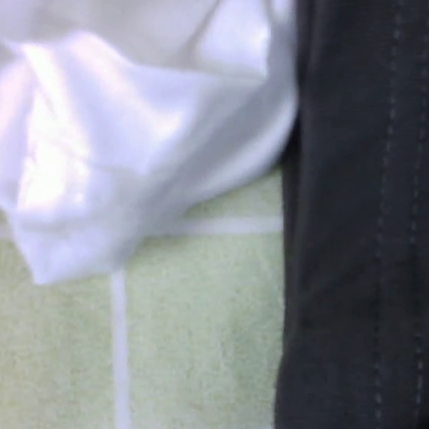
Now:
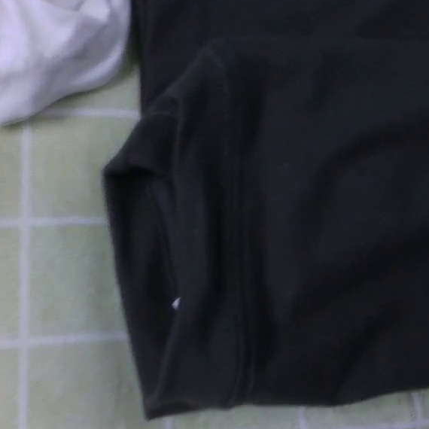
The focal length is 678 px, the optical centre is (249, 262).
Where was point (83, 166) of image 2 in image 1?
[225, 335]
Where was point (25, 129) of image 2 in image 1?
[113, 268]
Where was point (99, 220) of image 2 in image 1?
out of view
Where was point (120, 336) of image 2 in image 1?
out of view
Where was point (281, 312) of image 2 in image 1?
out of view
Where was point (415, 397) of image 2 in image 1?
out of view
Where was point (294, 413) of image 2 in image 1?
out of view
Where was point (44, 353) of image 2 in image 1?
out of view
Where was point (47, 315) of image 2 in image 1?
out of view
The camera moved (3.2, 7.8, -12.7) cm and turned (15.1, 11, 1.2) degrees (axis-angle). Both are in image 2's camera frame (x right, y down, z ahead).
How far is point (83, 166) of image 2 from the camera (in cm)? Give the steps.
Match in image 1: (225, 335)
Lens distortion: small
Corrected for the turn = (225, 335) rotated by (-15.1, -11, -1.2) degrees = (89, 533)
Shift in y = 533 - 166 = 367 px
Pixels from centre = 533 - 262 = 271 px
Depth = (focal length * move down - pixels from centre * move ahead) / shift = (678 * 7.8 - 271 * (-12.7)) / 367 = (5288.4 - (-3441.7)) / 367 = 8730.1 / 367 = 23.8 cm
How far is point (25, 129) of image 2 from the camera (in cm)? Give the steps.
Match in image 1: (113, 268)
Lens distortion: small
Corrected for the turn = (113, 268) rotated by (-15.1, -11, -1.2) degrees = (-37, 463)
Shift in y = 463 - 129 = 334 px
Pixels from centre = 463 - 262 = 201 px
Depth = (focal length * move down - pixels from centre * move ahead) / shift = (678 * 7.8 - 201 * (-12.7)) / 334 = (5288.4 - (-2552.7)) / 334 = 7841.1 / 334 = 23.5 cm
